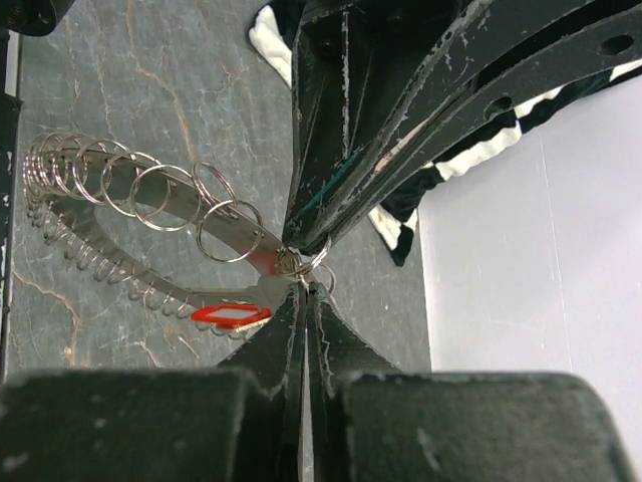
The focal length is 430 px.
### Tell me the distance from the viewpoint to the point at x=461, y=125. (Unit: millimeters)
138 mm

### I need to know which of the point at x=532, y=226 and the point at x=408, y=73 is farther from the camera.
the point at x=532, y=226

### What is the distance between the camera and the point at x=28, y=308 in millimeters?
332 mm

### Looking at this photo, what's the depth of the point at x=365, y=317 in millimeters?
687 mm

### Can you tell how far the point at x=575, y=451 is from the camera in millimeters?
30 mm

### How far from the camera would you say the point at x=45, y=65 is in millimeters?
367 mm

